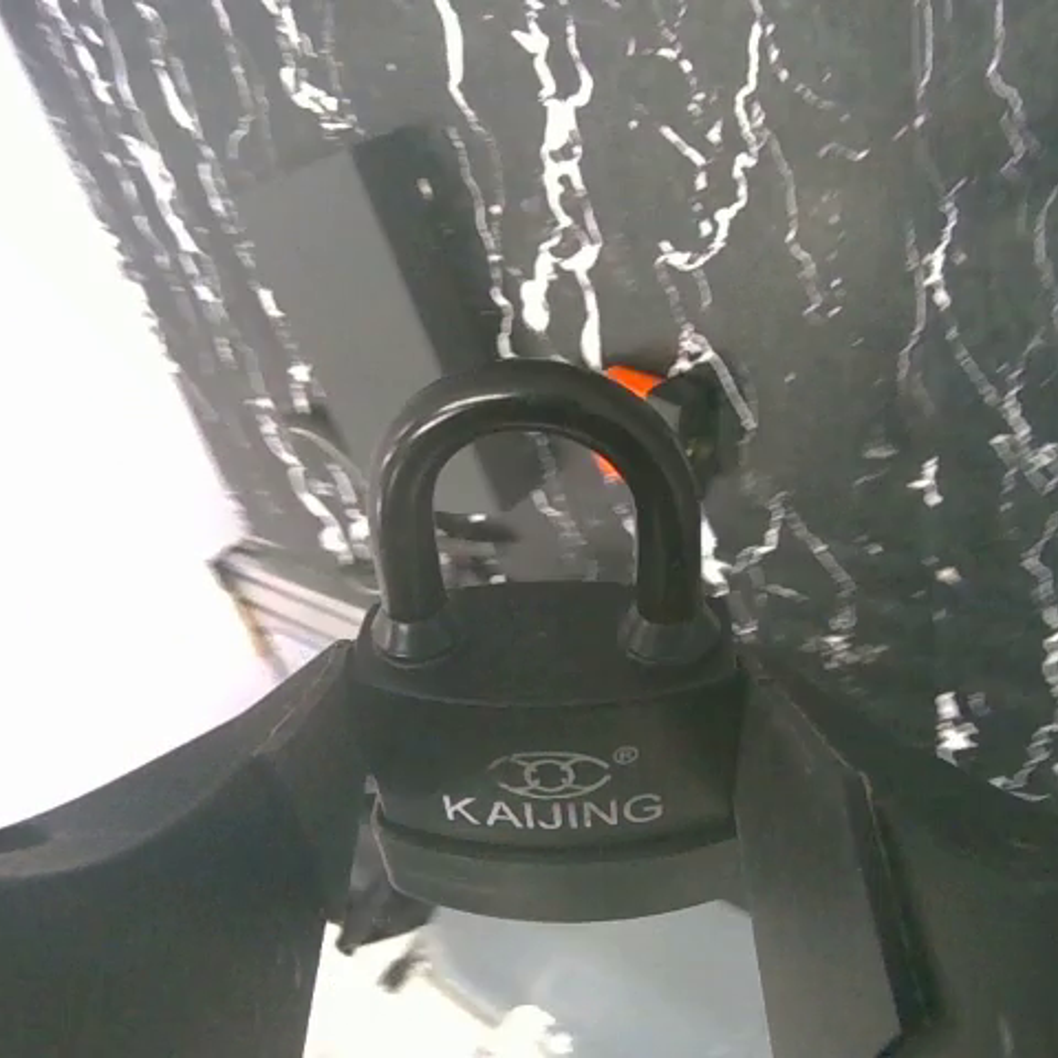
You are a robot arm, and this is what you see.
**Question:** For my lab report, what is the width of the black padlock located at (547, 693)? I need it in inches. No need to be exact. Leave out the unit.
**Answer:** 2

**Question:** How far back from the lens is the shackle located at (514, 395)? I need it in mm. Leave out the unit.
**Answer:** 117

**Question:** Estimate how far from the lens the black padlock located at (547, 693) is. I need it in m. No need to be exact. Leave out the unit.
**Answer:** 0.13

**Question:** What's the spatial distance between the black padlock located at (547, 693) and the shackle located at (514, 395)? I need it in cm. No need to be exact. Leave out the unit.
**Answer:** 4

